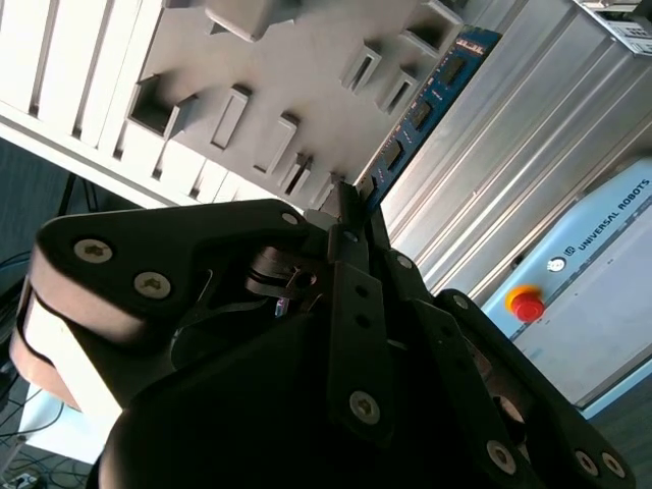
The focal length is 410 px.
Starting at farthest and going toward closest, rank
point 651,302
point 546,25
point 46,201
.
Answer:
point 46,201, point 651,302, point 546,25

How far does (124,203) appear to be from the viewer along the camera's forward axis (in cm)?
128.5

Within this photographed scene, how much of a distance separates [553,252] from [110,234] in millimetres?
399

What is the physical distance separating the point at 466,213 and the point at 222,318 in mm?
346

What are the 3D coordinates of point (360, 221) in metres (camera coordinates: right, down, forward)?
(0.012, -0.007, 0.142)

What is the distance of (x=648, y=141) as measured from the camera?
35.8 cm

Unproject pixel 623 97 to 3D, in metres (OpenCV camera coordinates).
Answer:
(0.255, -0.123, 0.340)

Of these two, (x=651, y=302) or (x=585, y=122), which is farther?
(x=651, y=302)

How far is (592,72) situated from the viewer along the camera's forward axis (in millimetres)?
331

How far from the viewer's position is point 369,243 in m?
0.140

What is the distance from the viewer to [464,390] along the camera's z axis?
0.265 feet

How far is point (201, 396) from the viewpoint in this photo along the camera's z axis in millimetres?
63

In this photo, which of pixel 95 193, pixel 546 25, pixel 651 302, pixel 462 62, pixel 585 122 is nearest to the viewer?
pixel 462 62

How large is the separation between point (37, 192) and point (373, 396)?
1553 millimetres

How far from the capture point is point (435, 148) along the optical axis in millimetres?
370

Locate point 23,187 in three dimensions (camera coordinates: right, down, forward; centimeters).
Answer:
(-97.2, -17.2, 128.9)

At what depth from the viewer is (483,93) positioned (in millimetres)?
343

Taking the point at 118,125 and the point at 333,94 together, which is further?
the point at 118,125

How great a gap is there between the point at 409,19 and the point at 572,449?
314mm

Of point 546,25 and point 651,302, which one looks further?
point 651,302

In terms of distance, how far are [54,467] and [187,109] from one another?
2270 millimetres

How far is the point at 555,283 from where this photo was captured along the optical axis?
0.400 m

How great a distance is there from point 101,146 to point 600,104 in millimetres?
453
